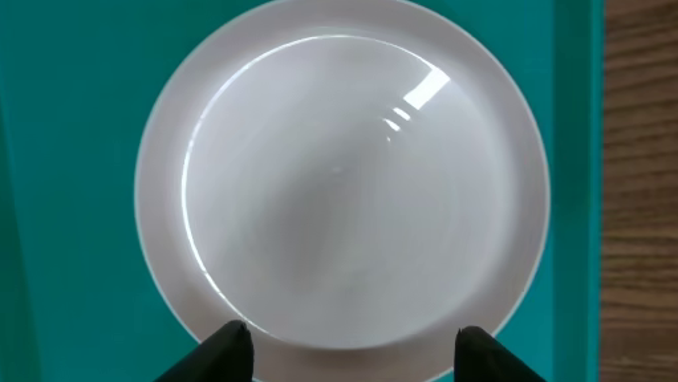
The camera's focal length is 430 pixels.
Could you work out the distance between the surface at <435, 17> and the surface at <236, 330> (cm)? Answer: roughly 16.9 centimeters
Along the viewing direction, how far away is the surface at <427, 357> (cm)? Answer: roughly 21.7 centimeters
From where this photo was taken, how far away is the surface at <474, 366> (cm)? Answer: roughly 8.1 centimeters
How far from the camera would you say the surface at <467, 309> is (cm)? Answer: roughly 21.5 centimeters
What distance separates the surface at <125, 356> from the camera (cm)? Answer: roughly 23.3 centimeters
At what distance from the camera does the surface at <236, 330> appear (cm)? Answer: roughly 8.7 centimeters
If you measured straight from the surface at <427, 357> to the surface at <467, 309> with a ruler, what would you get (cm)? Answer: roughly 3.2 centimeters
